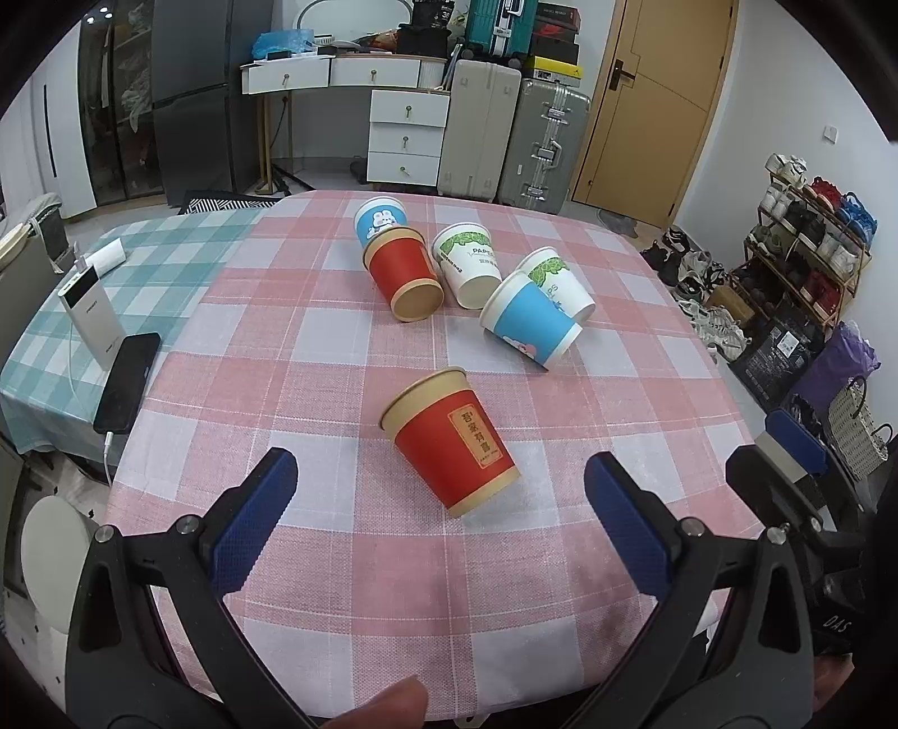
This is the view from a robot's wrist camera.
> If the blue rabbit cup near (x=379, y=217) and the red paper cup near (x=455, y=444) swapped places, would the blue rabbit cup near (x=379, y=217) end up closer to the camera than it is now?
Yes.
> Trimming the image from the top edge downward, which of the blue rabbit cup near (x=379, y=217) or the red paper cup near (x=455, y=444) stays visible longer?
The red paper cup.
